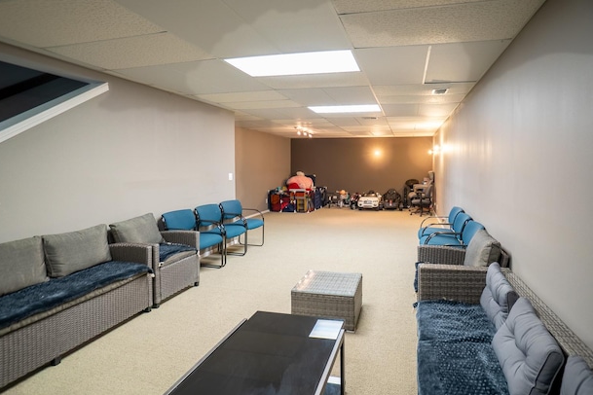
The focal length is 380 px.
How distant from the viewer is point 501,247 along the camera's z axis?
3308 mm

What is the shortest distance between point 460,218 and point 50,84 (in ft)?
16.6

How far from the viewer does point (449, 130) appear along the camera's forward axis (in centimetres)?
755

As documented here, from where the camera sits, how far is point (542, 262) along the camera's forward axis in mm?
2337

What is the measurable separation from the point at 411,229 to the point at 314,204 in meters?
4.12

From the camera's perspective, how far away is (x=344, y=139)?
13.2m

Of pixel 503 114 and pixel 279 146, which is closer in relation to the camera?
pixel 503 114

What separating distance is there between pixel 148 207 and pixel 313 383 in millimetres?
3588

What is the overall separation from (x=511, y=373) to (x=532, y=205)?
1236 millimetres

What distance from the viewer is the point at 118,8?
241cm

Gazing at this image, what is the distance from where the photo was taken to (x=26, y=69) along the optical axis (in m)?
3.99

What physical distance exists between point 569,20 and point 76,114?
13.0 feet

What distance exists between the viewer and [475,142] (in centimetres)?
466

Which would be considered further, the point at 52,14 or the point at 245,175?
the point at 245,175

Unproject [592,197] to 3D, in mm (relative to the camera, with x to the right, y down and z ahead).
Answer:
(1332, -2, 1729)

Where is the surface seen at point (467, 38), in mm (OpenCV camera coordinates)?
(1306, -1214, 2938)

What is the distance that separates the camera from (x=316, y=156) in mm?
13438

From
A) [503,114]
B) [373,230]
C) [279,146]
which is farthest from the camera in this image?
[279,146]

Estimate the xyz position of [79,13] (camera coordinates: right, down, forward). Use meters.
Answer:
(-1.39, -1.18, 2.47)

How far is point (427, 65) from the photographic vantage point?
12.1ft

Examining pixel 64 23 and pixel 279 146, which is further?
pixel 279 146

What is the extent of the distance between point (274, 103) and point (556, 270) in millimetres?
4543

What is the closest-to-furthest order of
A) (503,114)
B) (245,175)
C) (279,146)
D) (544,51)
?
(544,51) < (503,114) < (245,175) < (279,146)
